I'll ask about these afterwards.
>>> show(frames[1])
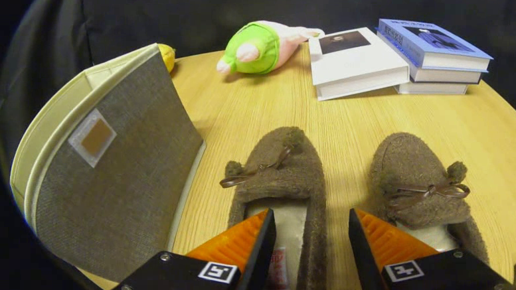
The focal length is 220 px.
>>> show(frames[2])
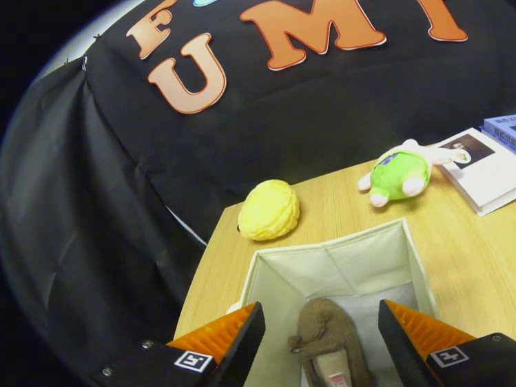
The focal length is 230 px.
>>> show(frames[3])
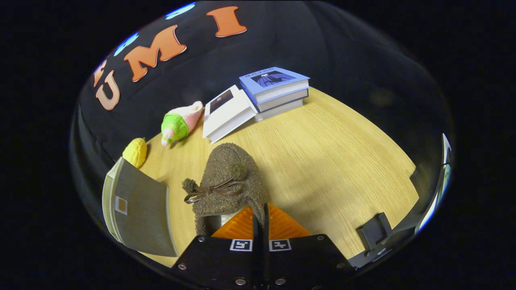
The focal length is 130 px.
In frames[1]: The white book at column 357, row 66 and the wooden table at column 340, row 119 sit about 12 centimeters from each other.
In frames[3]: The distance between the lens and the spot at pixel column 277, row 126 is 36 centimeters.
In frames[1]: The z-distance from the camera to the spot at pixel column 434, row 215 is 10 centimeters.
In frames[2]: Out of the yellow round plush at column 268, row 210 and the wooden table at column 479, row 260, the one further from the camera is the yellow round plush.
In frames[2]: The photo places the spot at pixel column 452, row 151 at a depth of 31 centimeters.
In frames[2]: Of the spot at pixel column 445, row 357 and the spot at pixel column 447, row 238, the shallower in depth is the spot at pixel column 445, row 357.
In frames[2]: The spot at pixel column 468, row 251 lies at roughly 23 centimeters from the camera.
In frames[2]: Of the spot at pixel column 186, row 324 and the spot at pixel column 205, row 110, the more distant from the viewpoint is the spot at pixel column 205, row 110.
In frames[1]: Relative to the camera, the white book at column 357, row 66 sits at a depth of 32 centimeters.
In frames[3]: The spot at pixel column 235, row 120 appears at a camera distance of 35 centimeters.
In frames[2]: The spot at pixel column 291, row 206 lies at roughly 49 centimeters from the camera.
